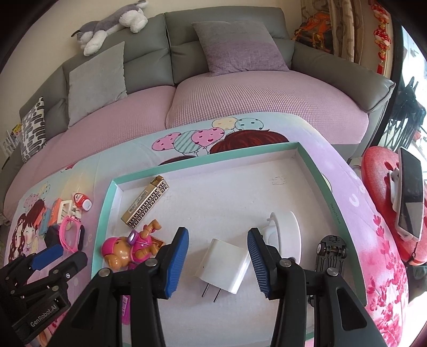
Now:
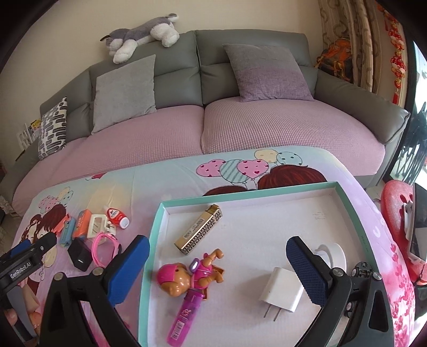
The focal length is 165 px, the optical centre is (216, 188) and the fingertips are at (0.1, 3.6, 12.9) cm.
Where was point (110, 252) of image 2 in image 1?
[76, 234]
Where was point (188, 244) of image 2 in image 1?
[132, 217]
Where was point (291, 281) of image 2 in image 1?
[231, 256]
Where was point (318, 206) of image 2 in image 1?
[277, 170]
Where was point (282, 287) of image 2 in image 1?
[219, 262]
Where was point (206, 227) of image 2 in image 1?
[150, 199]
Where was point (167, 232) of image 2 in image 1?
[119, 209]
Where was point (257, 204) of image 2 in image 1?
[205, 171]
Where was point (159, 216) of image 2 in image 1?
[111, 193]
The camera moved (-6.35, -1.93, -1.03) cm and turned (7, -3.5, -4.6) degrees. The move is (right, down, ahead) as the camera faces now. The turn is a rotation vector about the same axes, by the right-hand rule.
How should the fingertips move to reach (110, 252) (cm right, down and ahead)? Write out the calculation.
In image 1: (76, 234)
Lens distortion: too large to triangulate
Estimated depth ≈ 21.6 cm
Right of the camera ≈ -17.6 cm
Down from the camera ≈ 10.5 cm
Offset = (right, down, depth) − fingertips = (-17.6, 10.5, 21.6) − (0.1, 3.6, 12.9) = (-17.7, 6.9, 8.7) cm
If I closed now, would that point be between the fingertips? no
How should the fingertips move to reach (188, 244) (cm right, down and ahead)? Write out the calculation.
In image 1: (132, 217)
Lens distortion: too large to triangulate
Estimated depth ≈ 19.9 cm
Right of the camera ≈ -3.6 cm
Down from the camera ≈ 7.0 cm
Offset = (right, down, depth) − fingertips = (-3.6, 7.0, 19.9) − (0.1, 3.6, 12.9) = (-3.7, 3.4, 7.0) cm
If I closed now, would that point be between the fingertips? no
